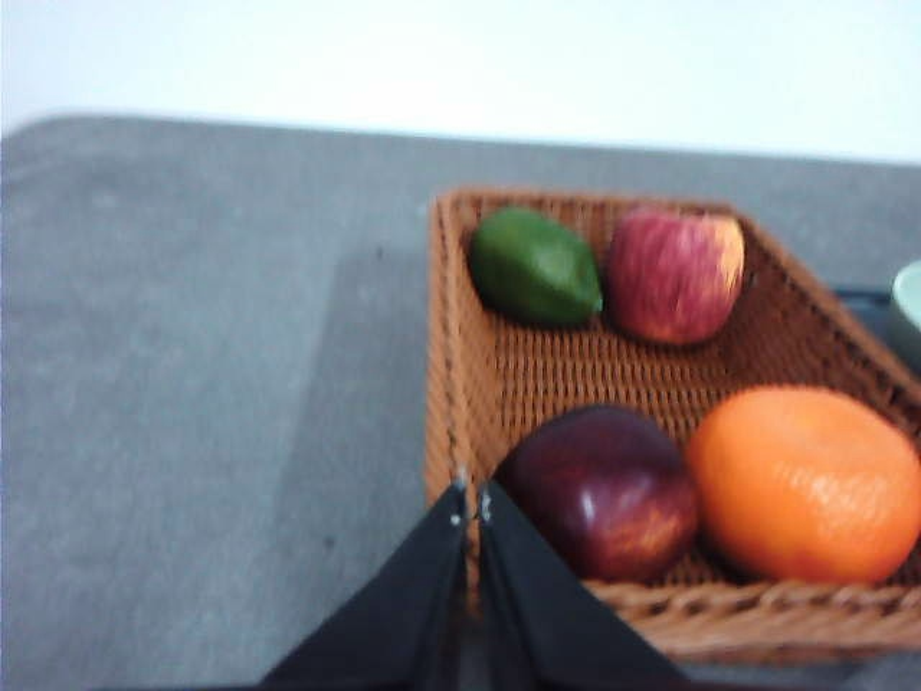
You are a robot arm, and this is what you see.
Prompt: Which of the red apple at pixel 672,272 or the orange fruit at pixel 808,481 leaves more empty space between itself and the top of the image?
Response: The orange fruit

Prompt: Tracing a straight line with your finger from the green fruit at pixel 533,267 toward the red apple, do you move left or right?
Response: Right

Prompt: If a caption for this image read 'the green fruit at pixel 533,267 is on the right, the red apple is on the left', would the caption contain an error?
Response: Yes

Prompt: To set a sponge in the opposite half of the image from the orange fruit at pixel 808,481, should the robot put it in the left or right half?
Response: Left

Prompt: Which is nearer to bumping into the bottom border of the picture: the orange fruit at pixel 808,481 or the red apple?
Response: The orange fruit

